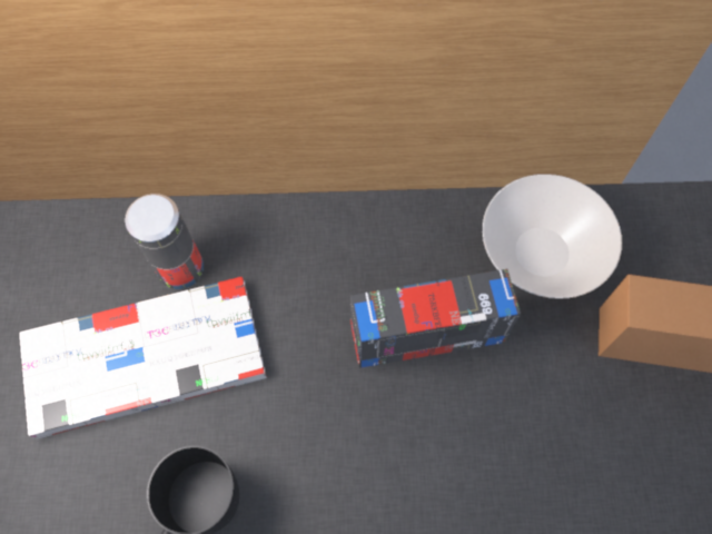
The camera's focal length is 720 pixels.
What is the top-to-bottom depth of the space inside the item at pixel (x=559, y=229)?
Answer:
46 millimetres
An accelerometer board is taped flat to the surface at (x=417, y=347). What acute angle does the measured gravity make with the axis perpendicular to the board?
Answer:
90°
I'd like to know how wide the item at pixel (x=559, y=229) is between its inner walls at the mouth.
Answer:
150 millimetres
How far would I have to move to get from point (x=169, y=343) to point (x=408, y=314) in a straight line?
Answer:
264 millimetres
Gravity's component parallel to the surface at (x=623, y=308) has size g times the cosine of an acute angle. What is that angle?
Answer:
1°
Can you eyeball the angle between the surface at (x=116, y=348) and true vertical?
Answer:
90°
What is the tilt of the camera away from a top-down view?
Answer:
24°
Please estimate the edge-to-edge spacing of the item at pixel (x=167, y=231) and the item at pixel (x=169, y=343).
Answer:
10 millimetres
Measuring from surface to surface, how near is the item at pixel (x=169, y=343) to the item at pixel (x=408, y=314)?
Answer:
101 millimetres
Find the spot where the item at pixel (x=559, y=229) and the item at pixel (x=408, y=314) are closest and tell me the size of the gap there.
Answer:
10 millimetres
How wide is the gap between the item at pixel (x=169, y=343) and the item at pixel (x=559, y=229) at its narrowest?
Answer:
268 millimetres
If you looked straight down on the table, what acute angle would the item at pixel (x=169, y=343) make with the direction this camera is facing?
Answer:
76°
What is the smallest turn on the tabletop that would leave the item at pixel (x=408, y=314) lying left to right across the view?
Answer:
10°
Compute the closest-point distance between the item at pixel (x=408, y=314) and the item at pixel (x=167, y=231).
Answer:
183 millimetres
